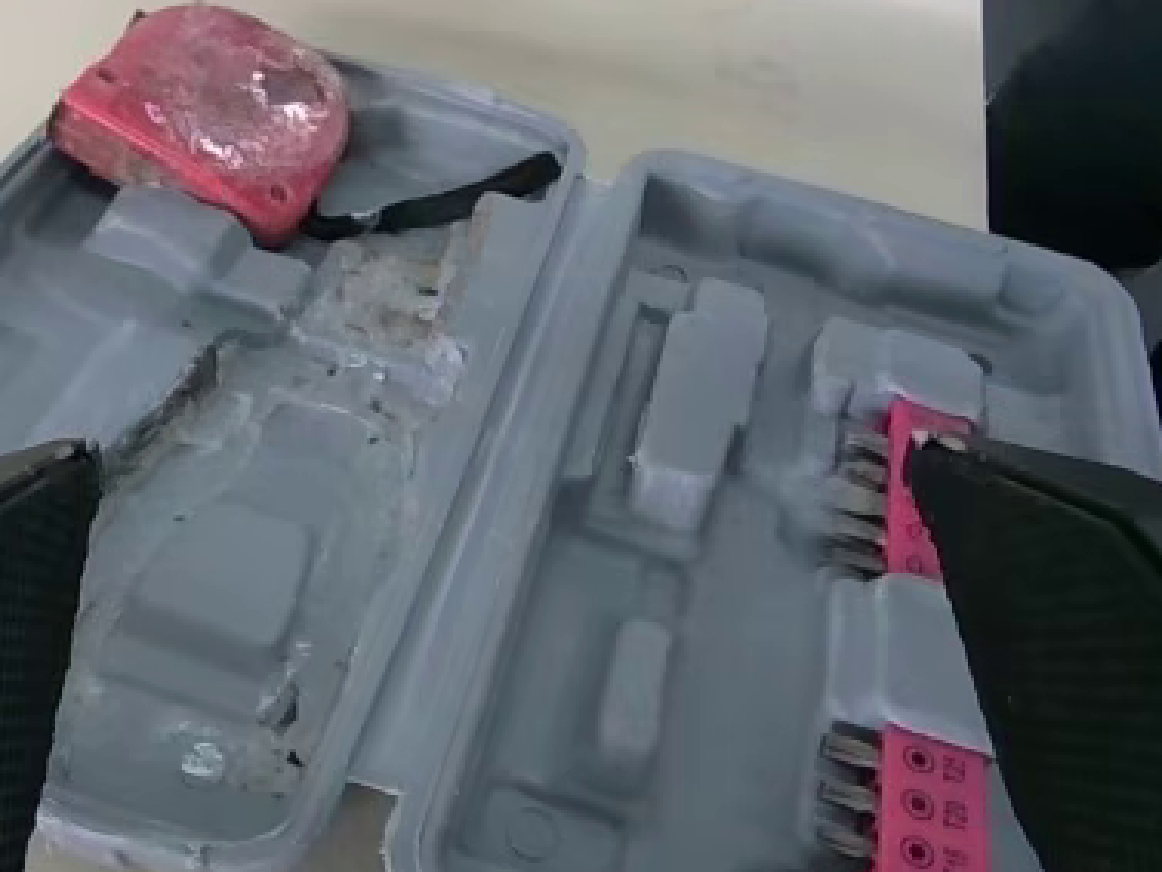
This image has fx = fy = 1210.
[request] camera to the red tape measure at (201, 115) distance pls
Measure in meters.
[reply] 0.277 meters.
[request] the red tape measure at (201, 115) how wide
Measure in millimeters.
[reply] Close to 60 millimeters.
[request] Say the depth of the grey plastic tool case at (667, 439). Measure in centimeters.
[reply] About 22.8 centimeters from the camera.
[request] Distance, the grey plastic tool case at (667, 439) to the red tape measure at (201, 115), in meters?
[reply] That's roughly 0.130 meters.
